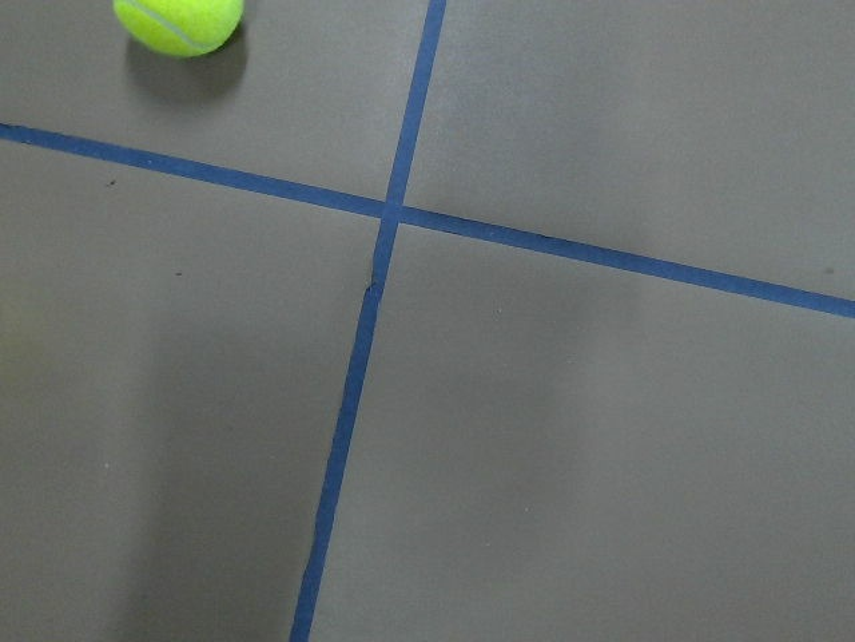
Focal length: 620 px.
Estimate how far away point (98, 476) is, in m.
0.338
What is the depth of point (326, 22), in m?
0.362
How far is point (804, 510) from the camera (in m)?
0.351
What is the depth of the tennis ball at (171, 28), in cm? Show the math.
Real span ~ 5.3 cm
Endpoints: (127, 28), (234, 28)
Apparent span = 234 - 127 = 107 px
Depth = focal length * real span / apparent span = 620 * 5.3 / 107 = 30.7 cm
